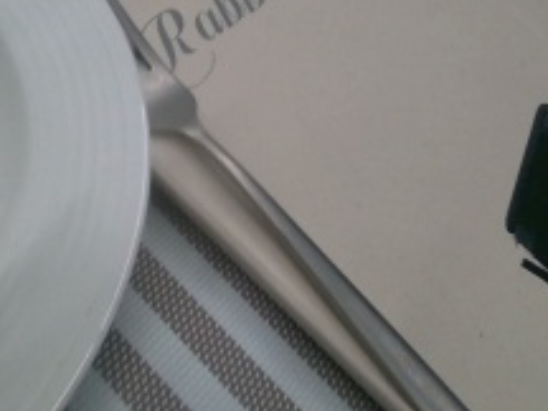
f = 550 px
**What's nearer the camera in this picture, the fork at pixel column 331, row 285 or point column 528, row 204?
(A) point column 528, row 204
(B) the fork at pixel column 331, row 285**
(A) point column 528, row 204

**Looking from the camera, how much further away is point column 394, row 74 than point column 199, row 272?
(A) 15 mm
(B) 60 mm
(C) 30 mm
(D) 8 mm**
(B) 60 mm

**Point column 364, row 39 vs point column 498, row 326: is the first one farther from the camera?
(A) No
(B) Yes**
(B) Yes

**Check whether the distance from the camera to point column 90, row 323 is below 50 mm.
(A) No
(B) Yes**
(A) No

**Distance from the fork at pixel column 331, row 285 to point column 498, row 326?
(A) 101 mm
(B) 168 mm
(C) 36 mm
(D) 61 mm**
(D) 61 mm

